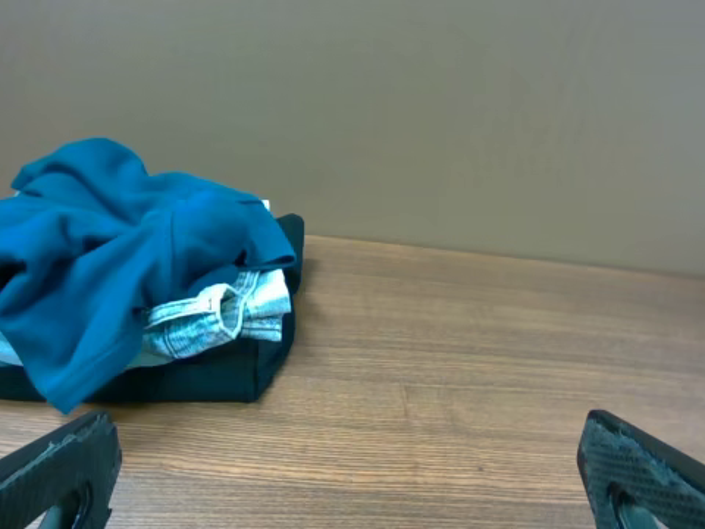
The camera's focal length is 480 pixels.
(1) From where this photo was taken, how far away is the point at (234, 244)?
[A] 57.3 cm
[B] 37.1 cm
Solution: [B] 37.1 cm
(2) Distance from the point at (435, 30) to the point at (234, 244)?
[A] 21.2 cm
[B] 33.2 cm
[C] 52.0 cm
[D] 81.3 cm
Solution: [B] 33.2 cm
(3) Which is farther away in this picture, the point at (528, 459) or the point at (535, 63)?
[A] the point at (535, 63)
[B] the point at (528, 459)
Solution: [A] the point at (535, 63)
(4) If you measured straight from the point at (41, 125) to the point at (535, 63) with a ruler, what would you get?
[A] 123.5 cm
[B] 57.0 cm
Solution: [B] 57.0 cm
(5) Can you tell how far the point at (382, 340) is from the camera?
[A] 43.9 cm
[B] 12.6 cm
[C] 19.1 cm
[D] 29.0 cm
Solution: [A] 43.9 cm
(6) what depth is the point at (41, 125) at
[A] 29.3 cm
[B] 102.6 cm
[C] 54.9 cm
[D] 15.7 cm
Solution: [C] 54.9 cm
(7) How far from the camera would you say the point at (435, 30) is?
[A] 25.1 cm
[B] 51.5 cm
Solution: [B] 51.5 cm
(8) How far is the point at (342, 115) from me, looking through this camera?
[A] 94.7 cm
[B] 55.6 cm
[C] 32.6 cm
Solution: [B] 55.6 cm
